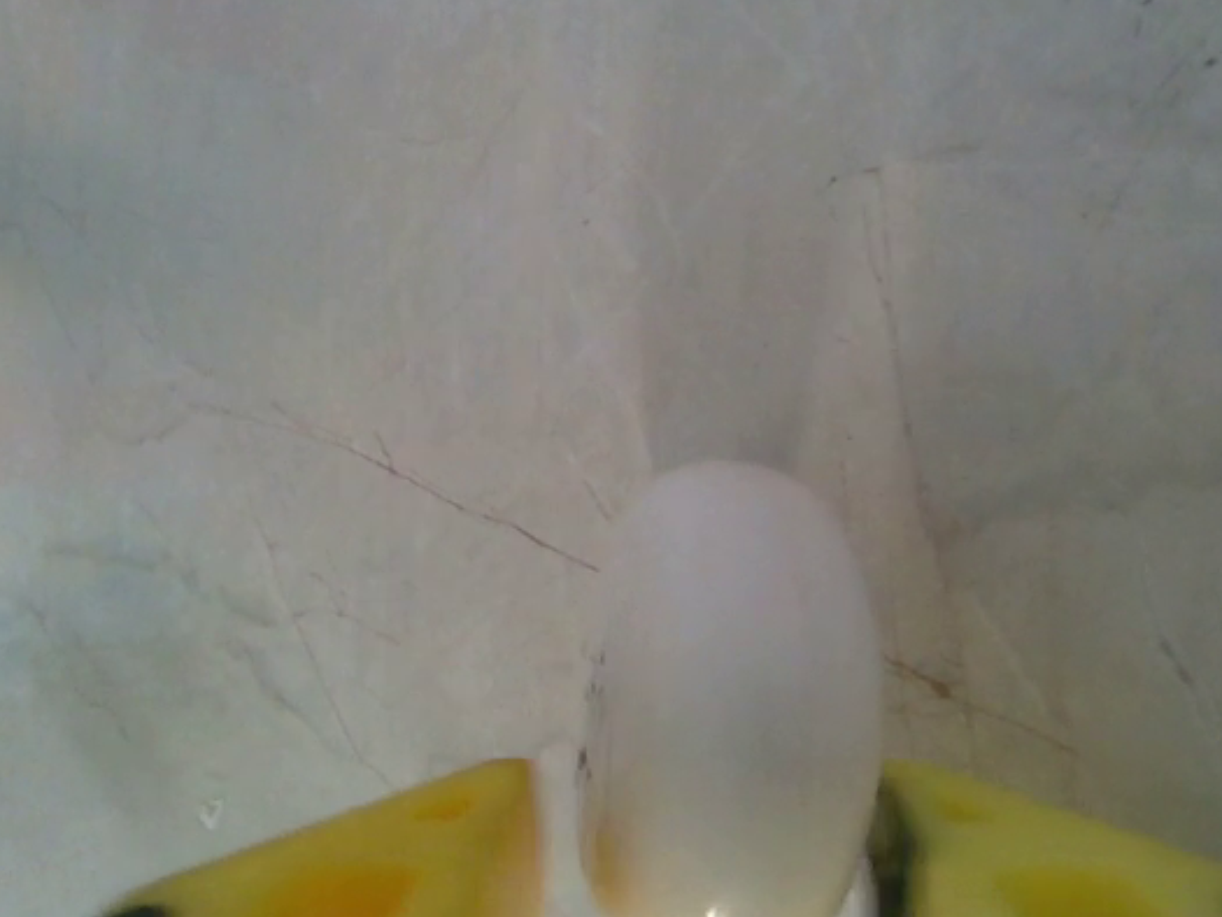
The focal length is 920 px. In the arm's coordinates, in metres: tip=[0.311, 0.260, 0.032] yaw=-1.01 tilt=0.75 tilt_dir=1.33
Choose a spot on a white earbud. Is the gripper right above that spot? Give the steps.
White earbud: at (734, 718)
Spot straight below the gripper: (702, 809)
Error right in the image: about 0.009 m
Error up in the image: about 0.012 m
Image right, in the arm's axes = (cos(yaw), sin(yaw)) = (cos(-1.01), sin(-1.01)) = (0.532, -0.847)
Image up, in the arm's axes = (-sin(yaw), cos(yaw)) = (0.847, 0.532)
Move = error right * image right + error up * image up = 0.009 * (0.532, -0.847) + 0.012 * (0.847, 0.532) = (0.015, -0.001) m
Goal = tip + move = (0.311, 0.260) + (0.015, -0.001) = (0.326, 0.259) m
Length of the move = sqrt(0.015^2 + (-0.001)^2) = 0.015 m
Lined up (within 0.02 m)? 0.015 < 0.02, so yes
